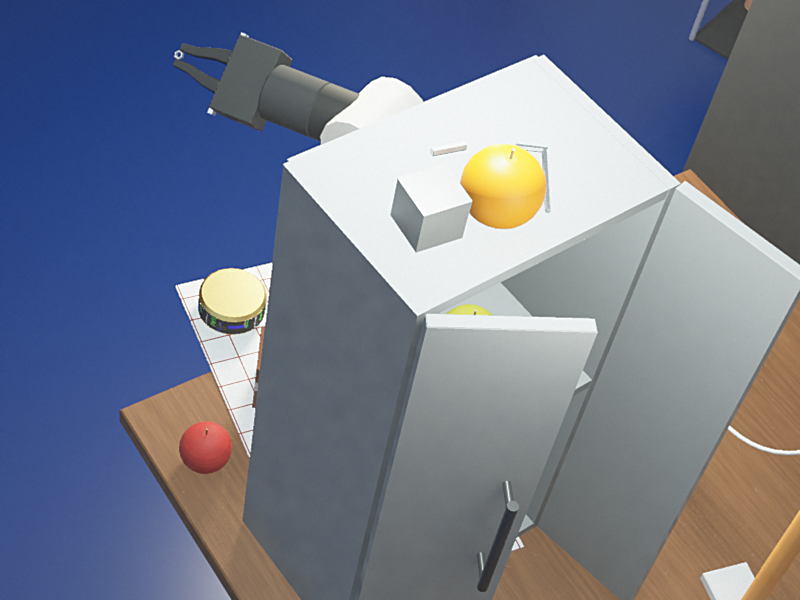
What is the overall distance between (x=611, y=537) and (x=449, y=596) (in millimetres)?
228

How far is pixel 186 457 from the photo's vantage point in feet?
5.527

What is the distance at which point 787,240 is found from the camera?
6.692 feet

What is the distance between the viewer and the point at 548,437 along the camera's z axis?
128.7 centimetres

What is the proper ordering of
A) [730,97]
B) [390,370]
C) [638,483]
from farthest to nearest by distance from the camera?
[730,97]
[638,483]
[390,370]

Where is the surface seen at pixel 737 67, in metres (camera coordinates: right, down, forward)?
(0.455, -0.314, 2.001)

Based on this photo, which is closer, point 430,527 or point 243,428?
point 430,527

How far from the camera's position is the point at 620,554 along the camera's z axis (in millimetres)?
1636

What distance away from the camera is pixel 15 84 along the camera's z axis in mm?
3005

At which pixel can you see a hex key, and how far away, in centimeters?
(545,167), 127.7 centimeters

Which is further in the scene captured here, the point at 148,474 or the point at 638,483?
the point at 148,474

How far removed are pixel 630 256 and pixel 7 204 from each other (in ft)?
5.654

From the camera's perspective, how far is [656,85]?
3284mm

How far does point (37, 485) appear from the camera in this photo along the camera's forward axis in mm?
2427

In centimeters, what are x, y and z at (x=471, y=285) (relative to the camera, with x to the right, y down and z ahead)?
(5.7, -1.2, 118.6)

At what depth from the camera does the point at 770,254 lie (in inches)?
49.45

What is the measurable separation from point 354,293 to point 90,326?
150.8cm

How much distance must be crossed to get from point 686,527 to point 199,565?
91.5 cm
